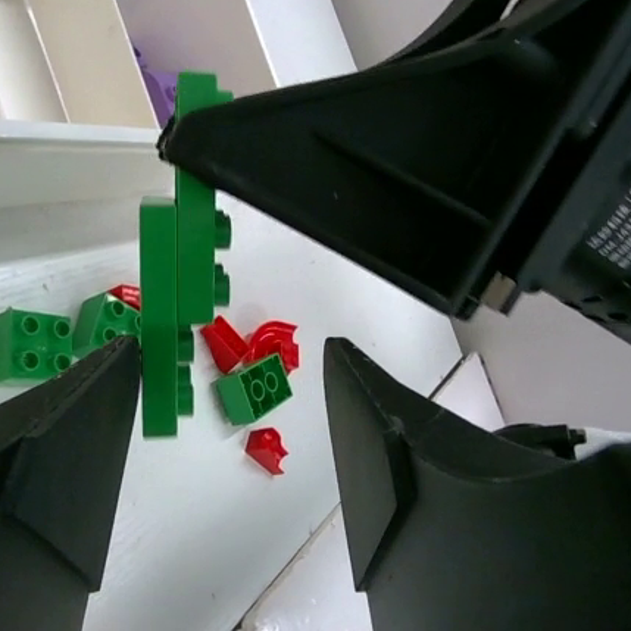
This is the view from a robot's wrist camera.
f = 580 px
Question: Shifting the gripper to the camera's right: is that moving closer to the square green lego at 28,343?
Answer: no

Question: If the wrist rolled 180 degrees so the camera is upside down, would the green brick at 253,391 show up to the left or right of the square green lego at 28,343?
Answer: left

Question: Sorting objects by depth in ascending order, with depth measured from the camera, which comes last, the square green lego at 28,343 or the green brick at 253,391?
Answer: the green brick

